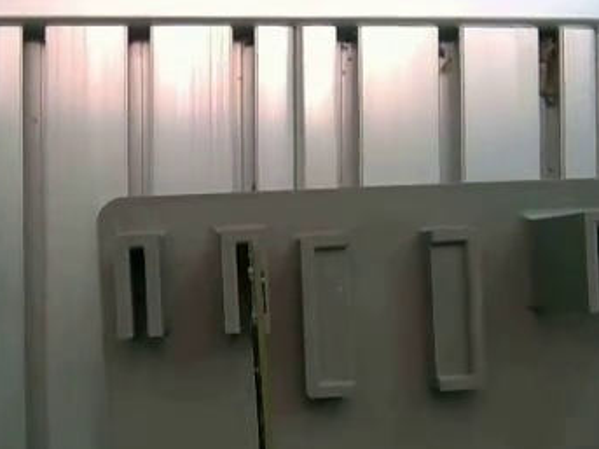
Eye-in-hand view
camera range to pixel column 524, row 390:
27 cm.
pixel column 196, row 366 range from camera:
25 cm.
distance from camera to pixel column 531, row 350:
27 cm.
pixel column 322, row 35 camera distance:
27 cm.
distance from camera to pixel column 103, row 119:
26 cm.
pixel column 552, row 280 camera depth:
25 cm.
depth reading for pixel column 53, row 320:
25 cm.
